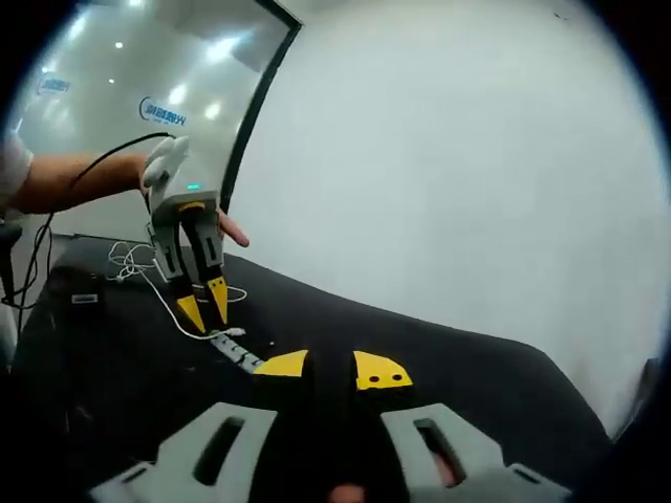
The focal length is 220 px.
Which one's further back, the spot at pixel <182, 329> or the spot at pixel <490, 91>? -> The spot at pixel <490, 91>.
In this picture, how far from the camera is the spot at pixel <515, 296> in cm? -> About 38.0 cm.
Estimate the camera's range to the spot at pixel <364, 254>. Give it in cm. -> About 60.0 cm.
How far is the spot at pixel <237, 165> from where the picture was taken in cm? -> About 95.6 cm.
